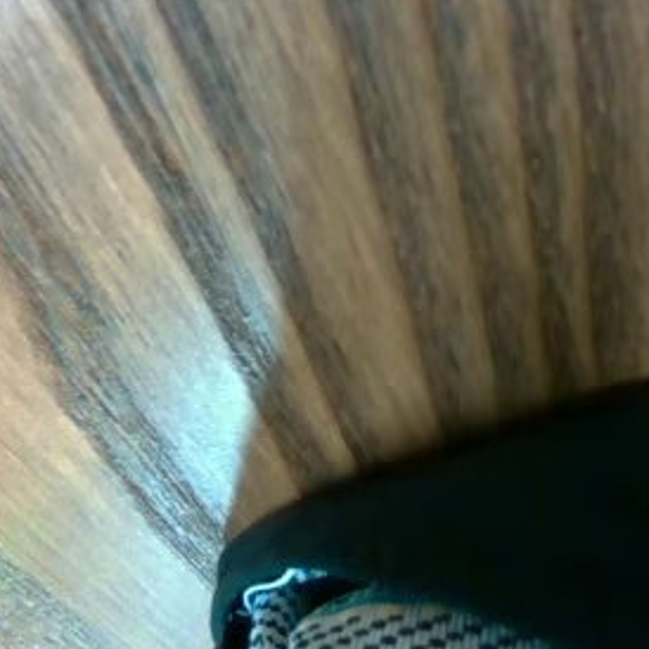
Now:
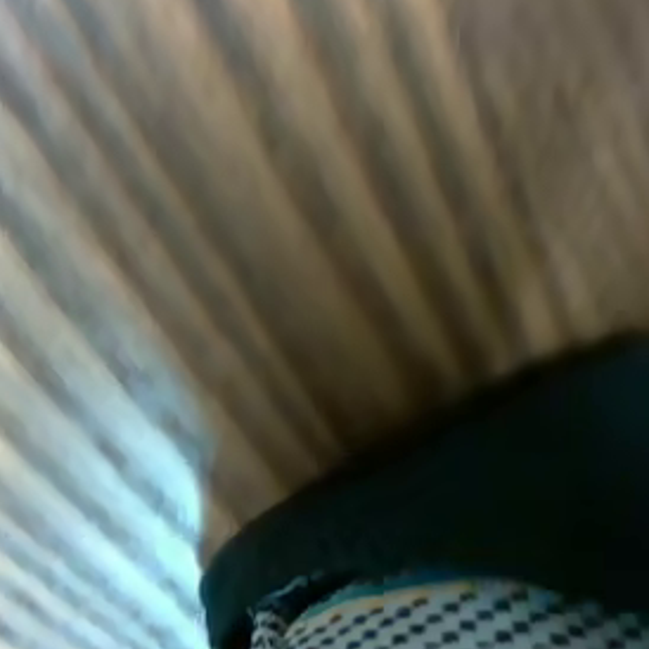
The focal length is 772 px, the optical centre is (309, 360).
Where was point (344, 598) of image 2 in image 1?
on the gripper
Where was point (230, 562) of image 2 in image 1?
on the gripper
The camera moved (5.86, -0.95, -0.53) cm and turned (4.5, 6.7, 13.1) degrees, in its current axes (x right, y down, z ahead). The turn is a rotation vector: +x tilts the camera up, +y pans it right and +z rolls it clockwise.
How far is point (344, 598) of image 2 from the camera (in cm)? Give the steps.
Same point in image 1: it moves with the camera, so can't triangulate
Depth by eye ≈ 7.5 cm
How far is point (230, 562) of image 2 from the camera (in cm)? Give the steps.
Same point in image 1: it moves with the camera, so can't triangulate
Depth by eye ≈ 9.4 cm
